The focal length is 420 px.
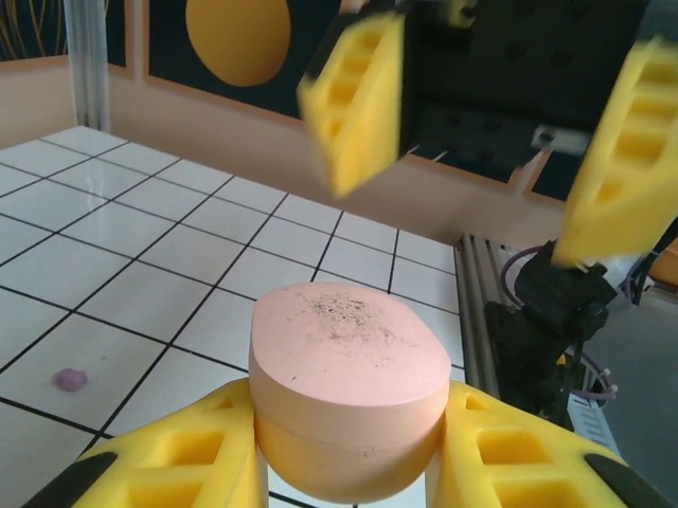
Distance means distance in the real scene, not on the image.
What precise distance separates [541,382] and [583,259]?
40.6 centimetres

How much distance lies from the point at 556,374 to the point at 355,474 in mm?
498

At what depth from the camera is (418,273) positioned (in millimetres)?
618

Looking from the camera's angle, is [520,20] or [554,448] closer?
[554,448]

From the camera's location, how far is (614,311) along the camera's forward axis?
26.57 inches

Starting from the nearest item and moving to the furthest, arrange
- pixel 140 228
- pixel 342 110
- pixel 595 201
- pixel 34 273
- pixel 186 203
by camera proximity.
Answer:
1. pixel 595 201
2. pixel 342 110
3. pixel 34 273
4. pixel 140 228
5. pixel 186 203

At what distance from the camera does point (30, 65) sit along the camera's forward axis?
24.99 inches

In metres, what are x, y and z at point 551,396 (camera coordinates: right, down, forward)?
(0.230, 0.150, 0.446)

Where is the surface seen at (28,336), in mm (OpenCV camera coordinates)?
(-272, 70, 365)

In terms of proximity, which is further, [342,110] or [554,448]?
[342,110]

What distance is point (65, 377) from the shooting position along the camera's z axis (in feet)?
1.08

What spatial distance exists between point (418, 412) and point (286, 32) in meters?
0.72

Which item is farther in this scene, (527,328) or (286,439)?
(527,328)

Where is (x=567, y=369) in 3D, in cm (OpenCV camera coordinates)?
(26.9, 13.2, 48.5)

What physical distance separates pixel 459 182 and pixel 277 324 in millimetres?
699

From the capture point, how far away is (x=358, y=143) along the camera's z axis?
13.7 centimetres

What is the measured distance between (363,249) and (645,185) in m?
0.54

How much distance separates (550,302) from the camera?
421mm

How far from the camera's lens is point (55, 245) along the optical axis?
1.543 feet

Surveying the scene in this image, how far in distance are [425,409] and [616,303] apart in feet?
2.55

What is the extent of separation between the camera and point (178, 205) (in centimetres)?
60.5

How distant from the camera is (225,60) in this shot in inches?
27.65

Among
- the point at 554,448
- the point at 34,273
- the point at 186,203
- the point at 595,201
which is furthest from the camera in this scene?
the point at 186,203
